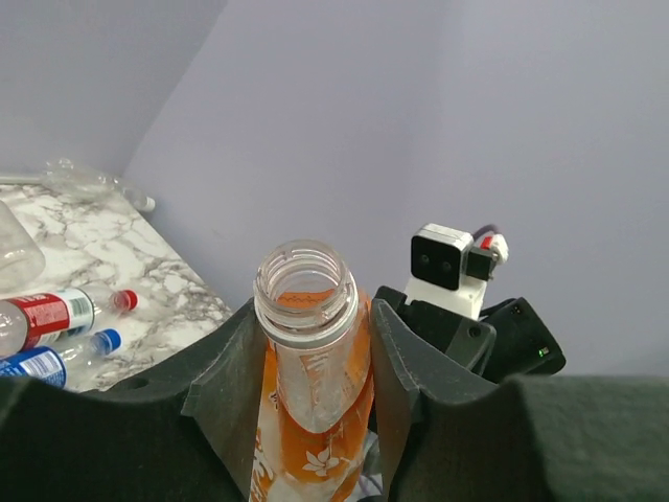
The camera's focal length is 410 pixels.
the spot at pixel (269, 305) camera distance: 4.8 inches
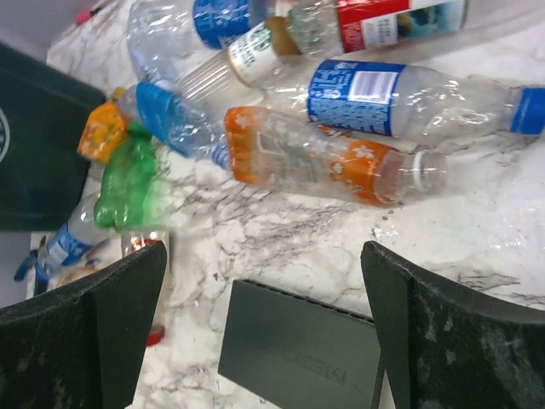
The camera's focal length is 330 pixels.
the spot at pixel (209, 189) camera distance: 16.4 inches
